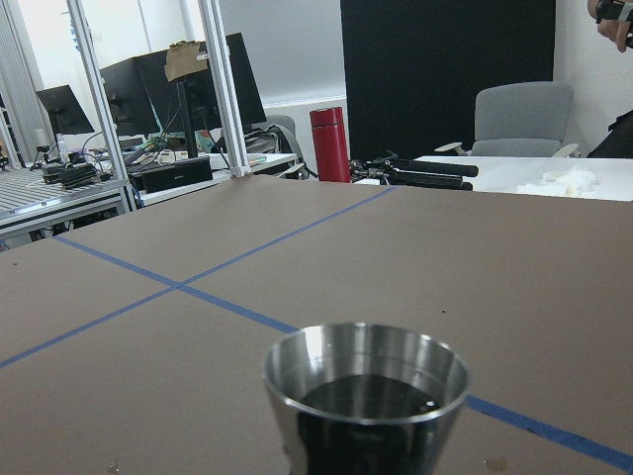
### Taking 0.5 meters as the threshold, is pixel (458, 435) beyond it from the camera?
no

